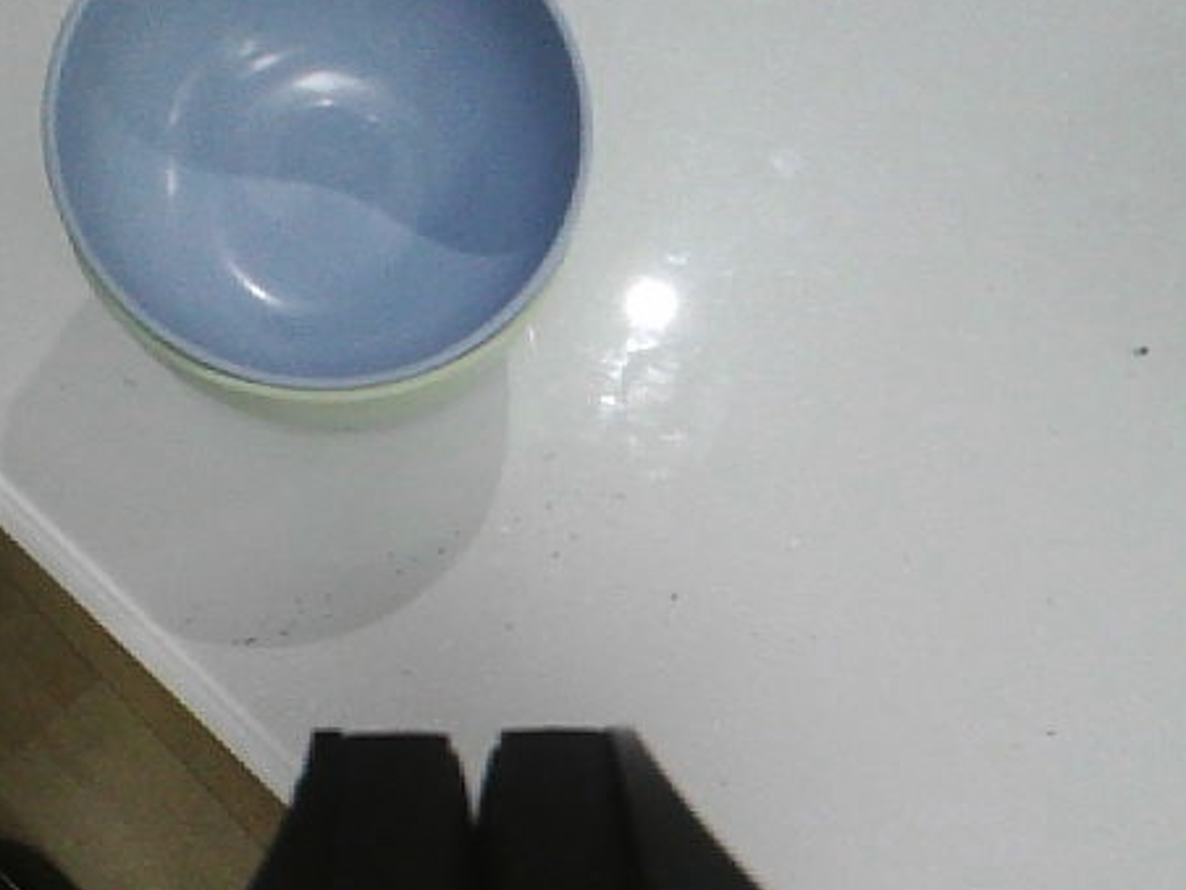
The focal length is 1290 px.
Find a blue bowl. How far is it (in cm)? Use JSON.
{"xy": [316, 114], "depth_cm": 37.7}
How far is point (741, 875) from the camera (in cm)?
9.1
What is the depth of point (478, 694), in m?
0.342
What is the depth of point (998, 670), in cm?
35.2
